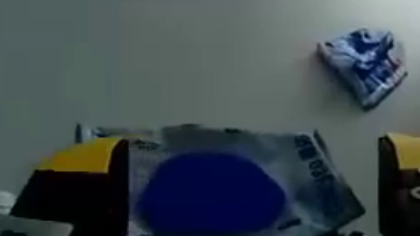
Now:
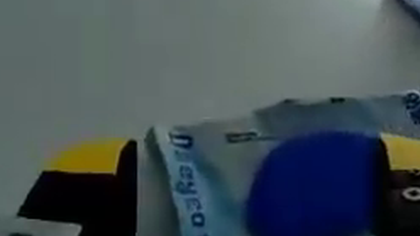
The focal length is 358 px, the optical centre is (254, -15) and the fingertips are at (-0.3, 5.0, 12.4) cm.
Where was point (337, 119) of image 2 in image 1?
[229, 145]
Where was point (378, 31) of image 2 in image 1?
[299, 85]
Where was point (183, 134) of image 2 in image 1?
[103, 134]
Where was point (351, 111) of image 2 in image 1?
[243, 140]
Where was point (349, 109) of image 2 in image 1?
[242, 139]
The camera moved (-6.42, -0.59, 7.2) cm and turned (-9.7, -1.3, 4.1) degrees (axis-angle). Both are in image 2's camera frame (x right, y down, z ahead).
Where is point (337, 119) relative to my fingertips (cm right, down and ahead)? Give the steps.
Match in image 1: (229, 145)
Lens distortion: too large to triangulate
Depth ≈ 23.7 cm
Right of the camera ≈ 5.9 cm
Down from the camera ≈ 9.5 cm
From the fingertips = (right, down, depth) - fingertips = (5.9, 9.5, 23.7) - (-0.3, 5.0, 12.4) = (6.2, 4.5, 11.3) cm
Would closing now pinch that exact spot? no
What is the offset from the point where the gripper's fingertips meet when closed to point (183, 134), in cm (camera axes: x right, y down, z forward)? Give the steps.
Match in image 1: (103, 134)
Lens distortion: too large to triangulate
Depth ≈ 19.6 cm
Right of the camera ≈ -4.2 cm
Down from the camera ≈ 8.9 cm
From the fingertips = (right, down, depth) - fingertips = (-4.2, 8.9, 19.6) - (-0.3, 5.0, 12.4) = (-3.9, 3.9, 7.2) cm
Would closing now pinch that exact spot? no
